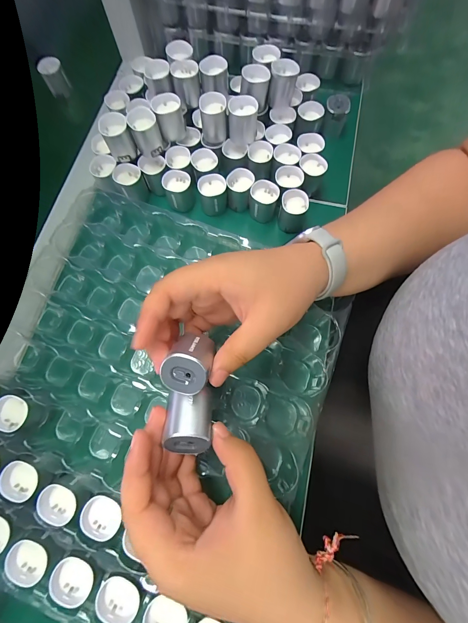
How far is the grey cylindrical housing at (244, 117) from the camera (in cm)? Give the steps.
Edges: (244, 95), (244, 144)
Actual size ~ 5.4 cm
Size in pixels = 144 - 95 = 49 px
Focal length ~ 290 px
Distance from the camera = focal length * actual size / size in pixels = 290 * 5.4 / 49 = 32.0 cm
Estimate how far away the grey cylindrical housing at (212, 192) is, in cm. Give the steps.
Edges: (212, 173), (212, 216)
Actual size ~ 4.8 cm
Size in pixels = 216 - 173 = 43 px
Distance from the camera = focal length * actual size / size in pixels = 290 * 4.8 / 43 = 32.4 cm
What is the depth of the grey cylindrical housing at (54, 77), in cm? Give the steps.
Edges: (43, 57), (68, 97)
Actual size ~ 6.6 cm
Size in pixels = sqrt((68 - 43)**2 + (97 - 57)**2) = 47 px
Distance from the camera = focal length * actual size / size in pixels = 290 * 6.6 / 47 = 40.7 cm
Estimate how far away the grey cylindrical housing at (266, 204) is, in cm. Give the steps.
Edges: (264, 179), (264, 223)
Actual size ~ 4.9 cm
Size in pixels = 223 - 179 = 44 px
Distance from the camera = focal length * actual size / size in pixels = 290 * 4.9 / 44 = 32.3 cm
